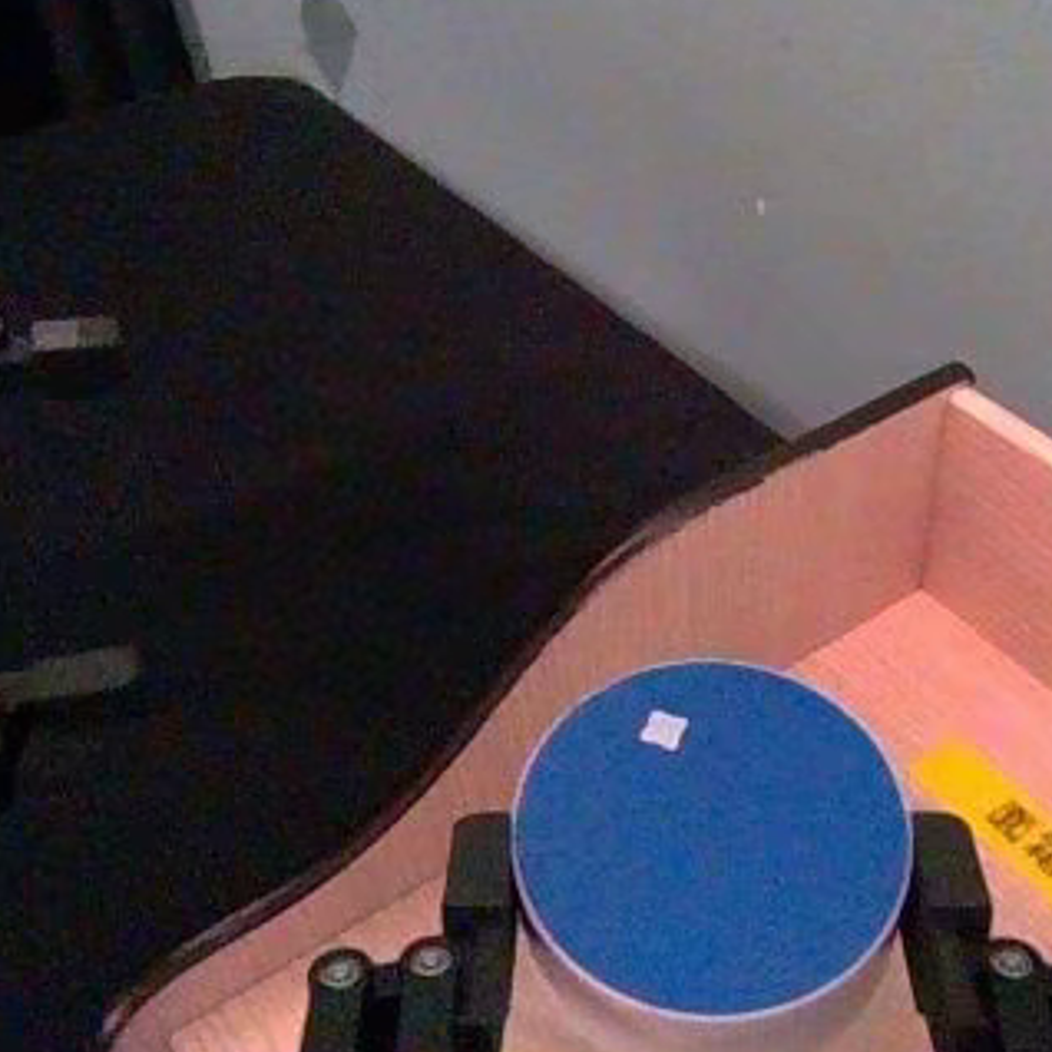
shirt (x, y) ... can't see any shirt
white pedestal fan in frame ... no
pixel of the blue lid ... [702, 841]
